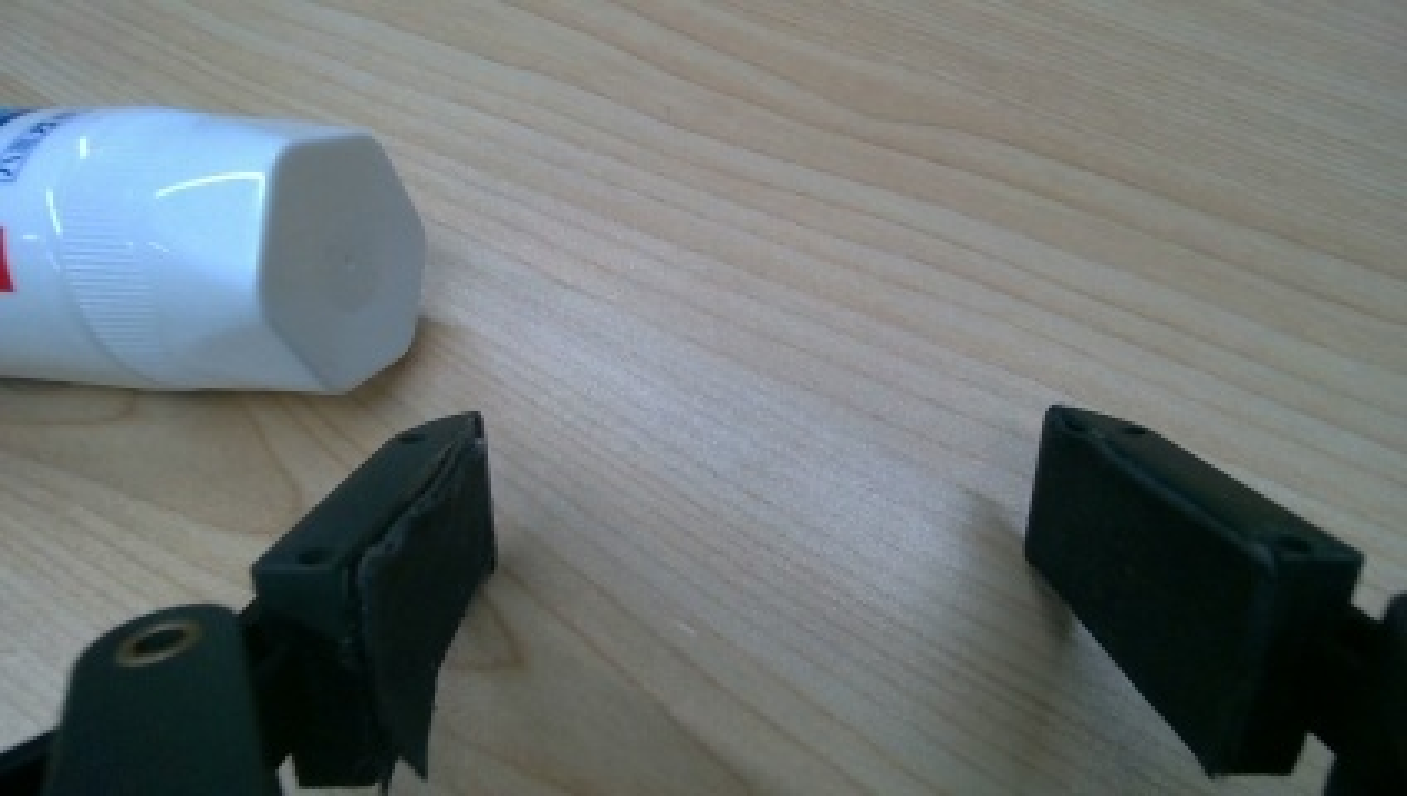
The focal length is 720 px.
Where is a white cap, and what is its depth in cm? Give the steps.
Position in the image: (240, 237)
Endpoints: (233, 385), (240, 120)
Apparent size = sqrt((240 - 233)^2 + (385 - 120)^2) = 265 px
Physical size ≈ 3.4 cm
Depth = focal length * physical size / apparent size = 720 * 3.4 / 265 = 9.2 cm
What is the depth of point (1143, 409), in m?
0.120
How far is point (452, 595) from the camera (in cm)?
7.7
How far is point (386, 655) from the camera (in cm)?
6.2
